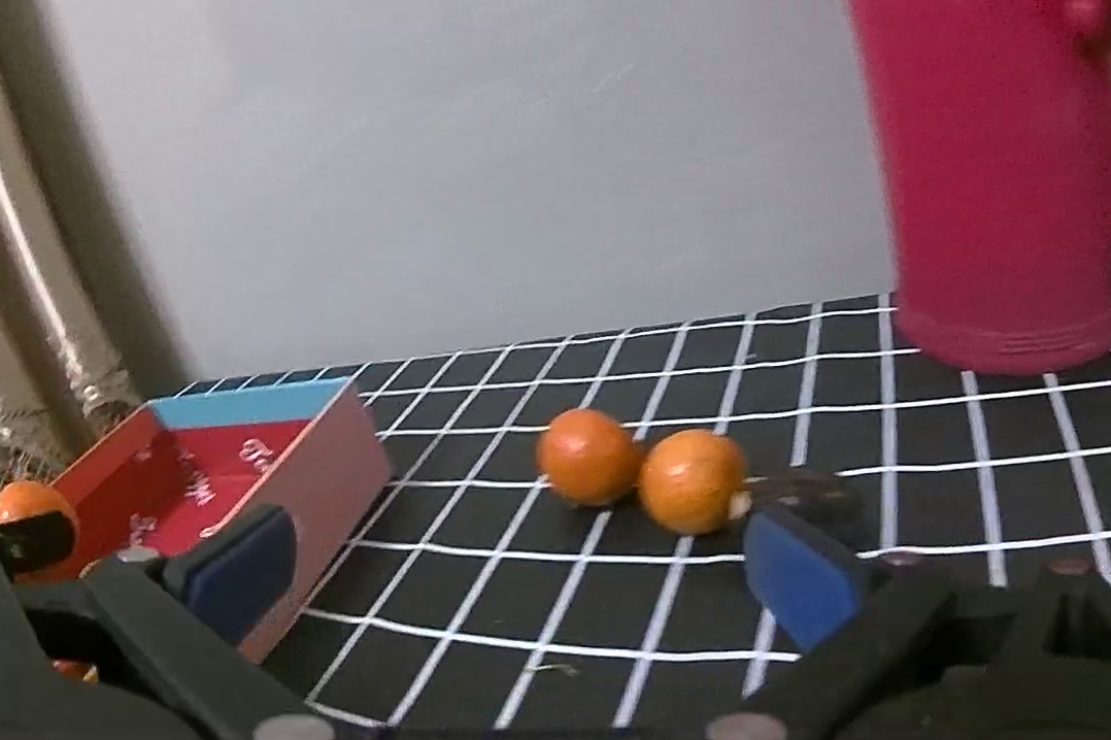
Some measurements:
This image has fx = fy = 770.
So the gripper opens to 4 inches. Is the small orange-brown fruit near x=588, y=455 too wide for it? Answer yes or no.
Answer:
no
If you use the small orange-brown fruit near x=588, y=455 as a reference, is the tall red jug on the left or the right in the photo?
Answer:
right
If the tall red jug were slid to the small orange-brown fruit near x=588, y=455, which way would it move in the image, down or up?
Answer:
down
